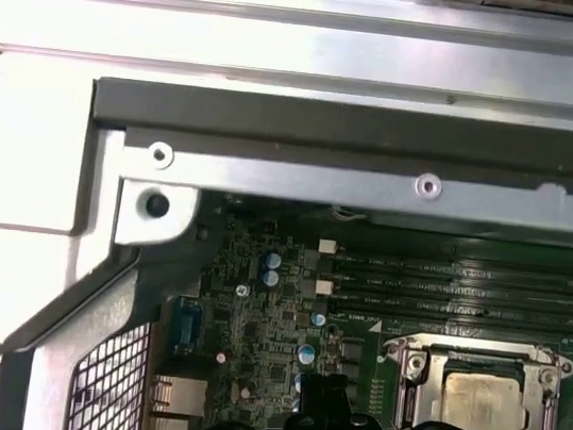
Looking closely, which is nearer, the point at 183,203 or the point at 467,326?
the point at 183,203

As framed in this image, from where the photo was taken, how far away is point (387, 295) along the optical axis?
221mm

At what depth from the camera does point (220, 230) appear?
0.17 meters

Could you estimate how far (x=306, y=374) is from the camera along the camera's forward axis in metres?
0.22

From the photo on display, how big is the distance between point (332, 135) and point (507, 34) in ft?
0.78

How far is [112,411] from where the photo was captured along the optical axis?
0.15 m

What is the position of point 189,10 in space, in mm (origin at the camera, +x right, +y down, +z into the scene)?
(-59, -124, 259)

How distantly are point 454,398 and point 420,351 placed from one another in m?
0.03

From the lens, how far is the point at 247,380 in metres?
0.22

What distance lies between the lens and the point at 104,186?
0.08 meters

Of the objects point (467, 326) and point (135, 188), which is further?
point (467, 326)

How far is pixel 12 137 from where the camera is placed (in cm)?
7.9

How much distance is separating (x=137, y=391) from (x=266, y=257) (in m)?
0.09

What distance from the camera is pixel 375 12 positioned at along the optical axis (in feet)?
0.85

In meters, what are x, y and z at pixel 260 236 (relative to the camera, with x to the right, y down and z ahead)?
(-0.013, 0.012, 0.226)

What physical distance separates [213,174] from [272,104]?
0.055 ft

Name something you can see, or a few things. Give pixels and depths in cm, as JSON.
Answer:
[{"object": "perforated vent", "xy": [105, 394], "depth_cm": 14.7}]

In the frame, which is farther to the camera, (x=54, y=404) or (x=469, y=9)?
(x=469, y=9)
